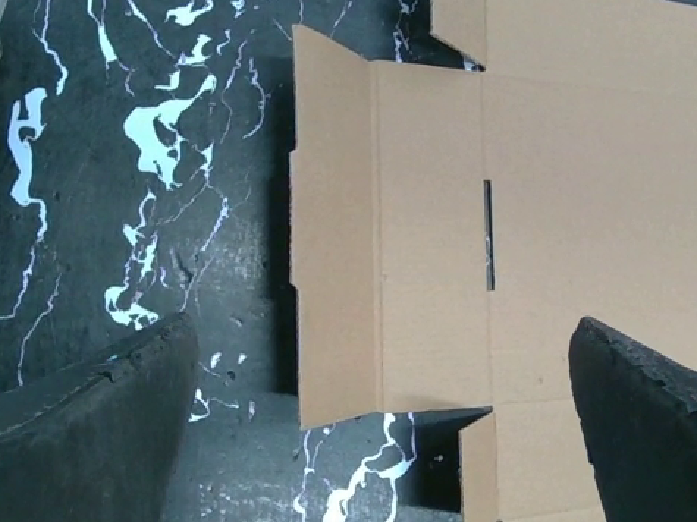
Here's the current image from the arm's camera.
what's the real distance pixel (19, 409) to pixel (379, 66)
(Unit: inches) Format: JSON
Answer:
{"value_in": 10.7}
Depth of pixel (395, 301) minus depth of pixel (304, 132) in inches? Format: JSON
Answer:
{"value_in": 1.7}
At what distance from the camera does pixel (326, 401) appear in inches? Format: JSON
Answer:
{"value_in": 10.8}
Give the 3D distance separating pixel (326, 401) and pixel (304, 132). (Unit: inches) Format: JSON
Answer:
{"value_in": 4.6}
